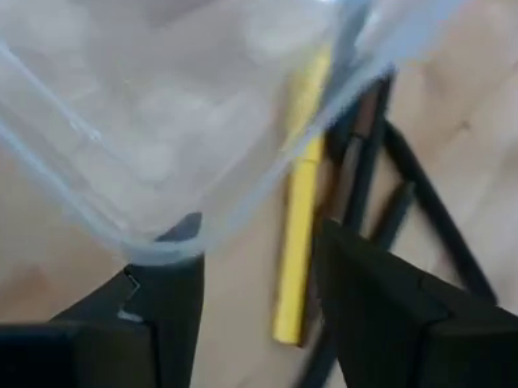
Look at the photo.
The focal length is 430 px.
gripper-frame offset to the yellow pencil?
1.2 inches right, 0.8 inches up and 4.2 inches forward.

